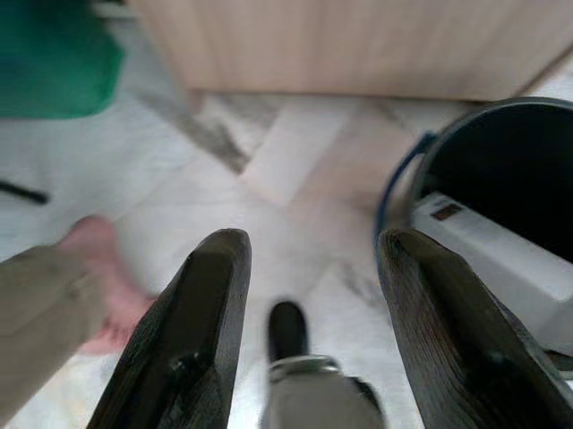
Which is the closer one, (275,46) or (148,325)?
(148,325)

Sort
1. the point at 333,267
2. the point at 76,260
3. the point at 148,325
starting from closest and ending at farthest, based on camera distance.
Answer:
the point at 148,325, the point at 76,260, the point at 333,267

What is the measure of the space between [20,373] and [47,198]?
0.479 metres

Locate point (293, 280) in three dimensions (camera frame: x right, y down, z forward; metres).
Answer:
(0.007, 0.115, 0.640)

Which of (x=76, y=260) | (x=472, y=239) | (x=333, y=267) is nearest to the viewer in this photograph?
(x=76, y=260)

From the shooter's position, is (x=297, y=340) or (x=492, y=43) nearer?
(x=492, y=43)

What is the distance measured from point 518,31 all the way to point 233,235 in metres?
0.528

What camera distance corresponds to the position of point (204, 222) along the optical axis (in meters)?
0.665

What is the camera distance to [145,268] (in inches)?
25.55

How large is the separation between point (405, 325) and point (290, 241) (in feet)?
1.879

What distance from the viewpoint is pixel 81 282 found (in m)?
0.418

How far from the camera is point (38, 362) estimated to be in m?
0.351

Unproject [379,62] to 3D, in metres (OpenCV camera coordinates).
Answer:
(0.131, -0.222, 0.532)

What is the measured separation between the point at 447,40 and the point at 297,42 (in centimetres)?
19.6

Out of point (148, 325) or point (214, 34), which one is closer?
point (148, 325)

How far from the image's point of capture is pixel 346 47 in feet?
1.644

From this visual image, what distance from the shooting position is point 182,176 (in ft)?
2.249

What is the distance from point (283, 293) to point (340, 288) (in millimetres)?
100

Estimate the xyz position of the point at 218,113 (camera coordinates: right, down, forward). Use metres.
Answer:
(-0.138, -0.195, 0.709)

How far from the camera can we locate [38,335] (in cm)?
35.5

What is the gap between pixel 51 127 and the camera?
0.769m

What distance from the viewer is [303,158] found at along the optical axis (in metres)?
0.688

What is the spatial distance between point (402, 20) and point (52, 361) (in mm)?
544
